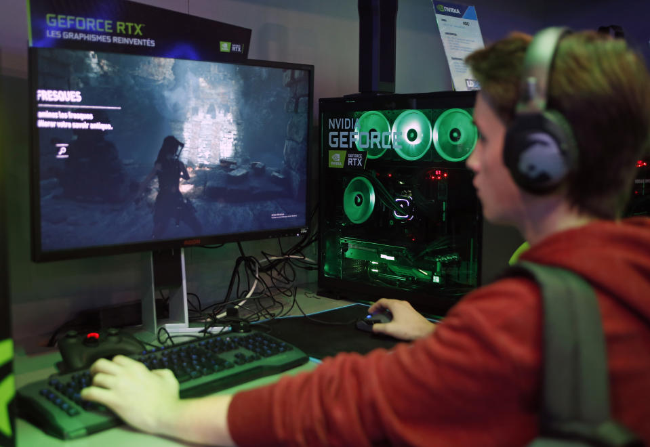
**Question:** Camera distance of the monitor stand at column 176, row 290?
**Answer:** 5.9 ft

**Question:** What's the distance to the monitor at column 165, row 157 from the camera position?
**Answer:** 5.6 ft

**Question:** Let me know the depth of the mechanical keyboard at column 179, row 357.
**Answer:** 5.0 ft

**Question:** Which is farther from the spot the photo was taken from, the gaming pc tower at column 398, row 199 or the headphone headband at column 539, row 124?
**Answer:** the gaming pc tower

